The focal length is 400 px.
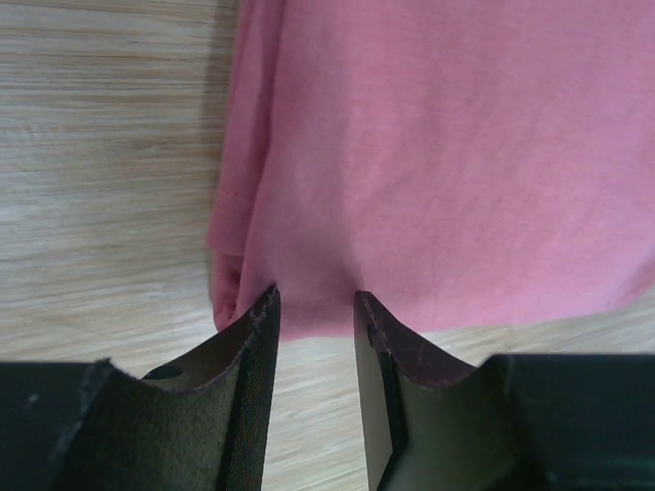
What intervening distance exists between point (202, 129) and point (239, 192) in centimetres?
2.2

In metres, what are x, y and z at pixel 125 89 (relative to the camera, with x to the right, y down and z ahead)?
(-0.056, -0.044, 0.110)

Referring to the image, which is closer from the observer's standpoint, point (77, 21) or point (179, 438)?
point (179, 438)

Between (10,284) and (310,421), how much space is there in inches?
6.40

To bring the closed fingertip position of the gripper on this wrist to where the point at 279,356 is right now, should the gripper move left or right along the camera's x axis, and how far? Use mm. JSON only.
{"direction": "left", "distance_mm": 20}

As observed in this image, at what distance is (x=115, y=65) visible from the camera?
0.11 m

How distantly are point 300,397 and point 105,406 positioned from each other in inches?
7.51

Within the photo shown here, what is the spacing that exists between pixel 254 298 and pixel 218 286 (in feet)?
0.05

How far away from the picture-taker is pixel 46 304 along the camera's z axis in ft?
0.44

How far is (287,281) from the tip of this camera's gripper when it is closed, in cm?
1.3

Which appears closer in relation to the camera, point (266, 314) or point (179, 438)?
point (179, 438)

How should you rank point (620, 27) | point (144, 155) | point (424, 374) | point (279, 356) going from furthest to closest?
1. point (279, 356)
2. point (620, 27)
3. point (144, 155)
4. point (424, 374)

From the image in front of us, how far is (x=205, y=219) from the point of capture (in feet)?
0.46

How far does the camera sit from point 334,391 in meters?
0.22

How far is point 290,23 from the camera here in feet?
0.35

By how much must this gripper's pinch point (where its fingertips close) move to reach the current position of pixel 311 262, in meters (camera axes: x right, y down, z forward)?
(-0.003, -0.013, 0.000)

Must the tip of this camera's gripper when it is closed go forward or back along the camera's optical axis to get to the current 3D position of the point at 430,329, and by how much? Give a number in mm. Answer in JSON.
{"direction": "forward", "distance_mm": 53}

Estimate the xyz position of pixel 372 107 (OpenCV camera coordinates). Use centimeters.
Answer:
(1.4, -4.4, 12.7)

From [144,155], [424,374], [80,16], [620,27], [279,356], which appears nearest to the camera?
[424,374]

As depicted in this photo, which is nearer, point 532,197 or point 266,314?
point 266,314

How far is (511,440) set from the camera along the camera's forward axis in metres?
0.04

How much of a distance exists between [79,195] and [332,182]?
0.08m

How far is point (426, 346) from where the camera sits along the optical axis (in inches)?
3.60

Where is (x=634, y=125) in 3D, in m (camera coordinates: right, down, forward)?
(0.129, -0.052, 0.168)

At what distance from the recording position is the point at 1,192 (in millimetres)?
112

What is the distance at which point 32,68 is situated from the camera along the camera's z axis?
0.10 meters

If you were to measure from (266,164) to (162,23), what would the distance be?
4.6 cm
